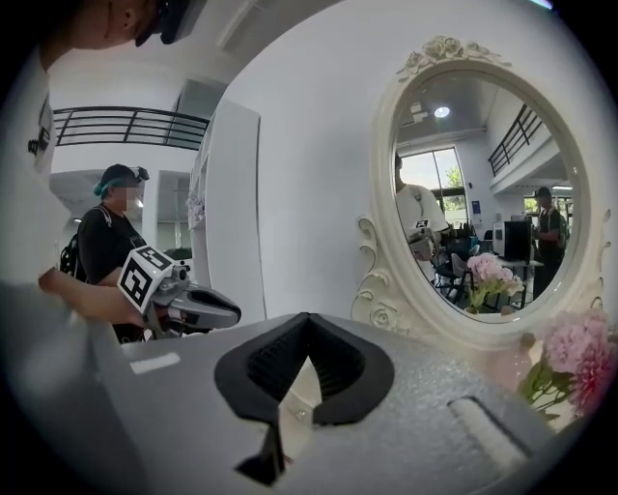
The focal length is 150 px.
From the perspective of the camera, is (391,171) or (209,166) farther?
(209,166)

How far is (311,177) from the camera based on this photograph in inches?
18.54

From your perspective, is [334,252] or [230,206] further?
[230,206]

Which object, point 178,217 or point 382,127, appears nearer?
point 382,127

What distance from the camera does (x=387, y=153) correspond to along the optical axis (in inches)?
10.29

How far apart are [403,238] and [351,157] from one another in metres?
0.26

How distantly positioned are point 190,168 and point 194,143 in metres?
0.75

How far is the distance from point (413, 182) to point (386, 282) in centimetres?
22.4

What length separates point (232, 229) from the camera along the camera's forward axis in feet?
2.07

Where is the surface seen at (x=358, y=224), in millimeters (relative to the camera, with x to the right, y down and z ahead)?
(115, -41, 321)

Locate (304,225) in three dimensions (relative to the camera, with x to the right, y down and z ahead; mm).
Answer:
(-12, -59, 507)

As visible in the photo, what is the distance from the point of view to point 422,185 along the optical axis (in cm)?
25.1

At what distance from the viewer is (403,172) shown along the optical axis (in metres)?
0.27

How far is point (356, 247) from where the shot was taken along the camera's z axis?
0.38 meters

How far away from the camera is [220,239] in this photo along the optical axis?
59.1cm

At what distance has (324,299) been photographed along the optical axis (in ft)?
1.51

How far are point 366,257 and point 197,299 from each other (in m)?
0.35

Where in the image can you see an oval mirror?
(483,193)
